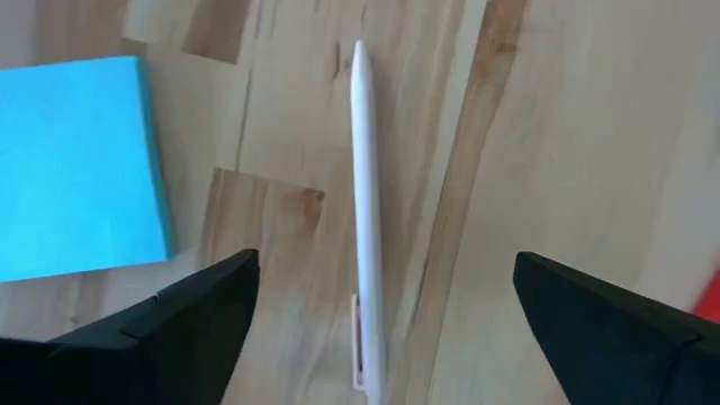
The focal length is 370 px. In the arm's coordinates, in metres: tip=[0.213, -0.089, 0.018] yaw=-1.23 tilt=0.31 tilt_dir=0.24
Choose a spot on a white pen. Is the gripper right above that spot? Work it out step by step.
White pen: at (366, 214)
Where the gripper would land: (386, 252)
Offset right in the picture ≈ -0.008 m
Offset up in the picture ≈ 0.014 m
Picture right, in the arm's axes = (cos(yaw), sin(yaw)) = (cos(-1.23), sin(-1.23)) = (0.334, -0.942)
Picture up, in the arm's axes = (-sin(yaw), cos(yaw)) = (0.942, 0.334)
Move = offset right × picture right + offset up × picture up = -0.008 × (0.334, -0.942) + 0.014 × (0.942, 0.334) = (0.011, 0.012) m
Target = tip + move = (0.213, -0.089) + (0.011, 0.012) = (0.224, -0.077) m
Distance to move = √(0.011² + 0.012²) = 0.016 m
Lined up (within 0.02 m)? 0.016 < 0.02, so yes
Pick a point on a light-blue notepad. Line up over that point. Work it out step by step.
Light-blue notepad: at (77, 169)
Where the gripper would land: (386, 252)
Offset right in the picture ≈ -0.111 m
Offset up in the picture ≈ 0.032 m
Picture right, in the arm's axes = (cos(yaw), sin(yaw)) = (cos(-1.23), sin(-1.23)) = (0.334, -0.942)
Picture up, in the arm's axes = (-sin(yaw), cos(yaw)) = (0.942, 0.334)
Move = offset right × picture right + offset up × picture up = -0.111 × (0.334, -0.942) + 0.032 × (0.942, 0.334) = (-0.007, 0.115) m
Target = tip + move = (0.213, -0.089) + (-0.007, 0.115) = (0.206, 0.026) m
Distance to move = √((-0.007)² + 0.115²) = 0.115 m
Already lined up (within 0.02 m)? 0.115 ≥ 0.02, so no
